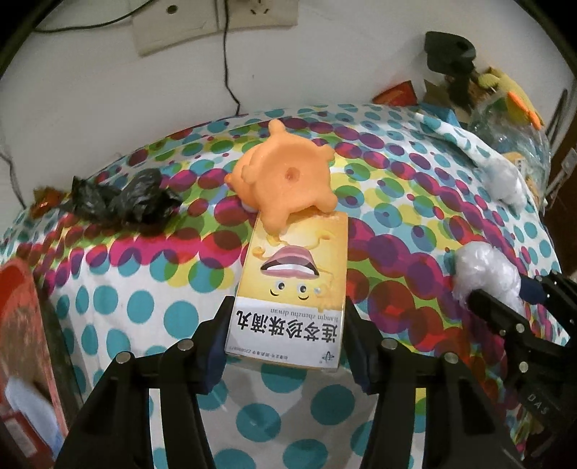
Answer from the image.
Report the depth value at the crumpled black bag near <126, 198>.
0.115 metres.
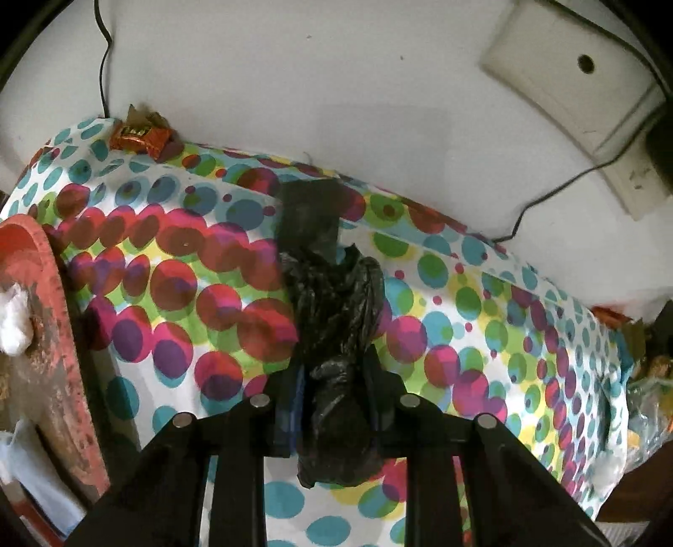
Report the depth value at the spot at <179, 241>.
0.131 metres.
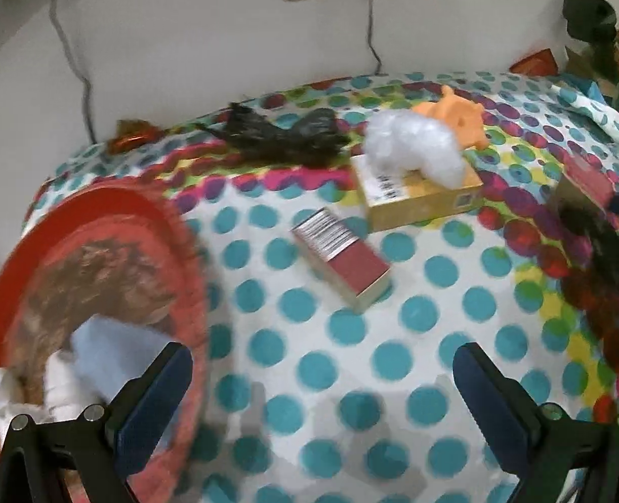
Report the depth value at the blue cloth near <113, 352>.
0.155 metres.
